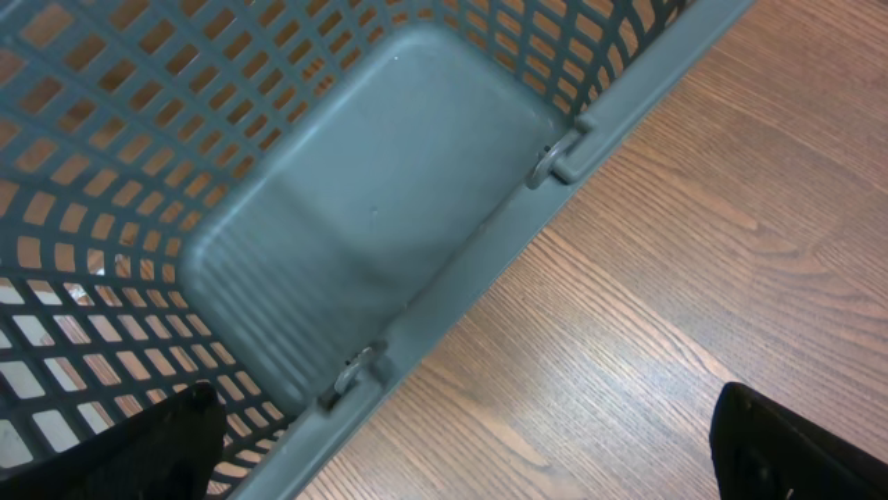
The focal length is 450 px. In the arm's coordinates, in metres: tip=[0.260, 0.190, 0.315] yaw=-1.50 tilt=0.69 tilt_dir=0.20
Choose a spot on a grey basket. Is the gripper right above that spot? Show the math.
Grey basket: at (403, 136)
Going straight down, the gripper lands at: (482, 370)
Gap right in the image ≈ -0.076 m
Gap up in the image ≈ 0.222 m
Image right, in the arm's axes = (cos(yaw), sin(yaw)) = (cos(-1.50), sin(-1.50)) = (0.071, -0.997)
Image up, in the arm's axes = (-sin(yaw), cos(yaw)) = (0.997, 0.071)
Move = gap right × image right + gap up × image up = -0.076 × (0.071, -0.997) + 0.222 × (0.997, 0.071) = (0.216, 0.092) m
Target = tip + move = (0.260, 0.190) + (0.216, 0.092) = (0.476, 0.282) m
Length of the move = √(0.216² + 0.092²) = 0.235 m
Lined up (within 0.02 m)? 0.235 ≥ 0.02, so no
